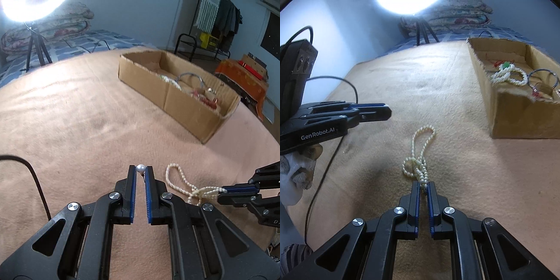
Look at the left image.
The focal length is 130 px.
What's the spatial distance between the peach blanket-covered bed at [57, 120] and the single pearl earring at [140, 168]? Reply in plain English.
approx 17.2 cm
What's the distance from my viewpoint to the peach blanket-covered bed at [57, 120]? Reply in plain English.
That's 19.7 cm.
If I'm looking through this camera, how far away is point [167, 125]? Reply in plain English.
Its depth is about 22.4 cm.
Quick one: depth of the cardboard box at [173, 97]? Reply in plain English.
20.4 cm from the camera.
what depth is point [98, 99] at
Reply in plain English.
The depth is 24.2 cm.
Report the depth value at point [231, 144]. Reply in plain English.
It's about 22.6 cm away.
